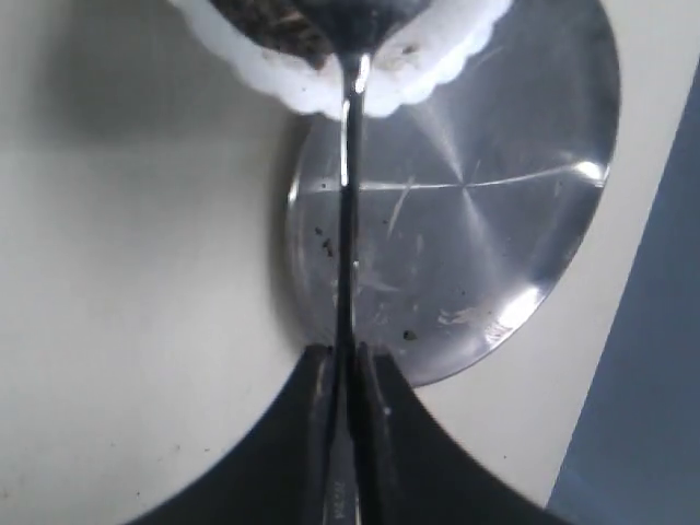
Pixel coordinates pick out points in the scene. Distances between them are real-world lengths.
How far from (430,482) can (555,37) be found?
1.037 ft

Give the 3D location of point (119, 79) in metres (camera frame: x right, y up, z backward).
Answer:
(-0.084, 0.059, -0.199)

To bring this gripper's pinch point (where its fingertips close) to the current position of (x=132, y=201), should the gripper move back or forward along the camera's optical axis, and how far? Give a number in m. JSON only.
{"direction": "forward", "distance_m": 0.097}

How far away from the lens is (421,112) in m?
0.286

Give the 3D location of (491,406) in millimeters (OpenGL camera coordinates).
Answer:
(120, -139, -453)

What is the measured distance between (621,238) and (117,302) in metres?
0.426

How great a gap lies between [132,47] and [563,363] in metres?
0.452

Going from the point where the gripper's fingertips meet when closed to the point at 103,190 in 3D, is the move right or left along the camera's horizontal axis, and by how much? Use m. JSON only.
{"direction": "left", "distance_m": 0.094}

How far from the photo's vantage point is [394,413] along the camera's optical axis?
0.086 meters

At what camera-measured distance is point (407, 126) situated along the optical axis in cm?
28.4

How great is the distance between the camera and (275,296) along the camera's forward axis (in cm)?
27.4

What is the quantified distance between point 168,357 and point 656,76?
413mm

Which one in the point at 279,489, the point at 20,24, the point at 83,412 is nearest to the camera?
the point at 279,489

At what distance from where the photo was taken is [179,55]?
20.9 cm

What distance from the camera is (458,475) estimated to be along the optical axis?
70 mm

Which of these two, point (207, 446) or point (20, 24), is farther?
point (207, 446)

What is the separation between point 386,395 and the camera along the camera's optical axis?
92mm

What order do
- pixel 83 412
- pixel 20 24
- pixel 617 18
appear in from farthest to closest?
pixel 617 18
pixel 83 412
pixel 20 24

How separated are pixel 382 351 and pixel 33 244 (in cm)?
20.2

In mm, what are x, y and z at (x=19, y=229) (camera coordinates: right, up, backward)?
(-118, 4, -196)

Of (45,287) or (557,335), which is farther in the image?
(557,335)

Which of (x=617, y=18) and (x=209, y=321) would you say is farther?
(x=617, y=18)

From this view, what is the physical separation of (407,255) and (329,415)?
235 mm

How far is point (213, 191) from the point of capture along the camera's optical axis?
0.236 meters

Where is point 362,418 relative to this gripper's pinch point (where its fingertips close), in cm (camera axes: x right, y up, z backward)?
(0.3, 0.3, 3.3)

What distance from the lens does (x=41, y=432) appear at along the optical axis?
22.8 centimetres

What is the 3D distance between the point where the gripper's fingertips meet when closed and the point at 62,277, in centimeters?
14.4
